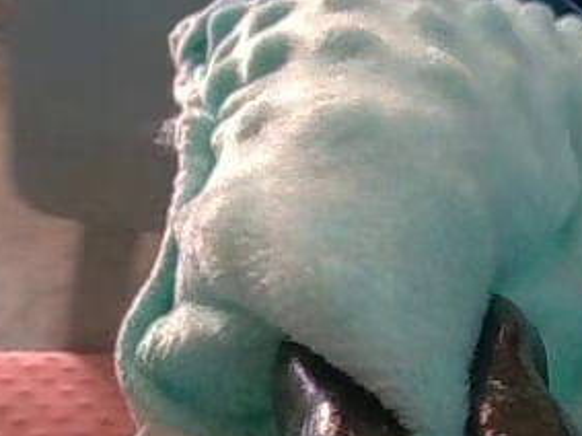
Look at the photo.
Query: When you look at this photo, can you tell me which of the two, the surface at [27, 31] or the surface at [471, 151], is positioned farther away from the camera that took it? Answer in JSON.
Result: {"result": "surface at [27, 31]"}
Query: How far from the camera would you say the surface at [578, 383] is in inches? Round it. Answer in JSON.
Result: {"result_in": 4}
Query: Guess how far the surface at [352, 284] is from the lens. Use inches. Round it. Answer in JSON.
Result: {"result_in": 3}
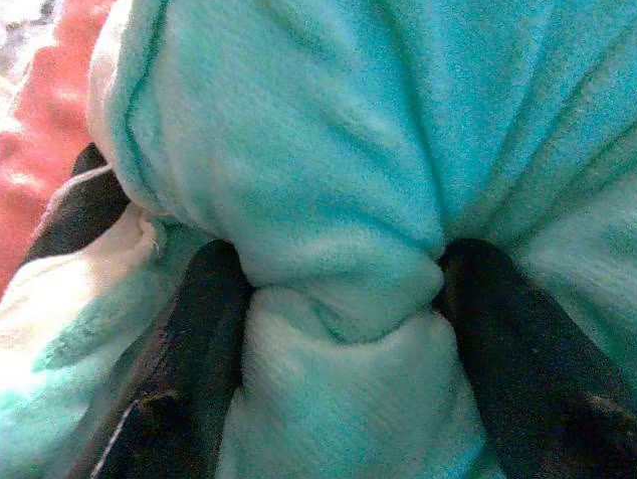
Query: When you look at this photo, can you tell me which of the two, the surface at [131, 229] or the pillow near [340, 300], is positioned farther away from the camera that took it? Answer in JSON.
Result: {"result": "surface at [131, 229]"}
Query: How far from the camera would you say the surface at [299, 292] is in inches? Round it. Answer in JSON.
Result: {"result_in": 3}
Query: Guess how far the surface at [59, 396] is from the lens. Use inches. Round it. Answer in JSON.
Result: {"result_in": 3}
